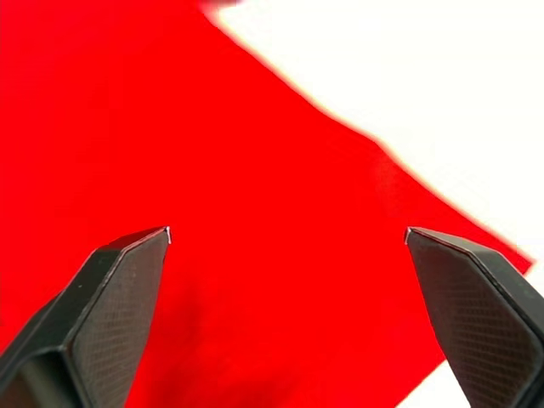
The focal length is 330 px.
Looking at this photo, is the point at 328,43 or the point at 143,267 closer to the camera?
the point at 143,267

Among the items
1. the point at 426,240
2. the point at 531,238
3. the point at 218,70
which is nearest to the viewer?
the point at 426,240

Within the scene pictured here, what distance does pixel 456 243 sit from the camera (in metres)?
0.078

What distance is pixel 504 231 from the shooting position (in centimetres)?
16.8

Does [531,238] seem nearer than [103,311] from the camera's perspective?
No

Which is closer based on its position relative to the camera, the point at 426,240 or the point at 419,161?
the point at 426,240

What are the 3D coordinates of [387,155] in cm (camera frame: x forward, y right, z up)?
(19.3, 6.7, 2.6)

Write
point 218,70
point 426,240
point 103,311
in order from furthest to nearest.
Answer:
point 218,70, point 426,240, point 103,311

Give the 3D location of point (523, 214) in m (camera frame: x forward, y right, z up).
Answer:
(0.170, 0.130, -0.008)

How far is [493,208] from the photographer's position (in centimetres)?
17.3

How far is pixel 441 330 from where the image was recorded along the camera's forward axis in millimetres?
81

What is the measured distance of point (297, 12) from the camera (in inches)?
9.82

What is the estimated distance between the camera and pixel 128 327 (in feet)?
0.235

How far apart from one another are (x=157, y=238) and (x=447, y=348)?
0.259 feet

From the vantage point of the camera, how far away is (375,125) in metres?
0.203

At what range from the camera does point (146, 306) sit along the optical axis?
8.2 cm

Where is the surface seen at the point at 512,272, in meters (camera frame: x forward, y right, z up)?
(0.066, 0.049, -0.015)

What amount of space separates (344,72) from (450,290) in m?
0.179

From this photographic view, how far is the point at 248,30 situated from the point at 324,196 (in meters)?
0.146

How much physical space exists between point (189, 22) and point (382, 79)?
0.143 meters

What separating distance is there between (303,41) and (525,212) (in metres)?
0.176

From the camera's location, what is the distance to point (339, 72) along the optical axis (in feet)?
0.729
